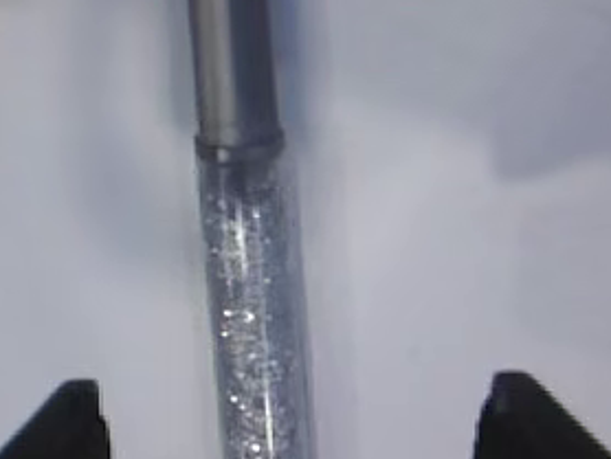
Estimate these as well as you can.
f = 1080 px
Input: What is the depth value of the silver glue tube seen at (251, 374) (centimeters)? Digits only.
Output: 17.3
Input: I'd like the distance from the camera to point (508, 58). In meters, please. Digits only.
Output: 0.162
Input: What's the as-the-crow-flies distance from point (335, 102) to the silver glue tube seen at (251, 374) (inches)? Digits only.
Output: 1.8
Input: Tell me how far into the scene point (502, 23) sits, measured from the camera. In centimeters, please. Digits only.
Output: 16.1
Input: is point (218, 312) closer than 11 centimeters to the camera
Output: no
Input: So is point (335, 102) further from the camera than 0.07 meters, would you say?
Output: yes
